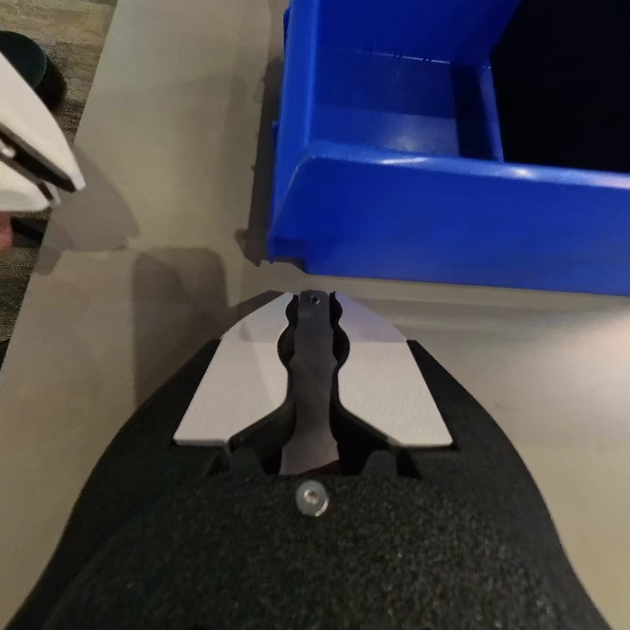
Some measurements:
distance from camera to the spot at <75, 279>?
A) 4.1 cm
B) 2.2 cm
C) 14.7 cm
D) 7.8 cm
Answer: C)
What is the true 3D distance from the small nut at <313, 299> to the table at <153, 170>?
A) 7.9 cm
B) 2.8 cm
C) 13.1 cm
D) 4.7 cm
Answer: C)
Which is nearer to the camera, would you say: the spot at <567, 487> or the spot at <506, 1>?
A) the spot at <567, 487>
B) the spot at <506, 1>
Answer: A)
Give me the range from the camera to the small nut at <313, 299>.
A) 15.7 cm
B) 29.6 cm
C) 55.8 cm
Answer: A)
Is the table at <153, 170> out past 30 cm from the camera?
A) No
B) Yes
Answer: A)
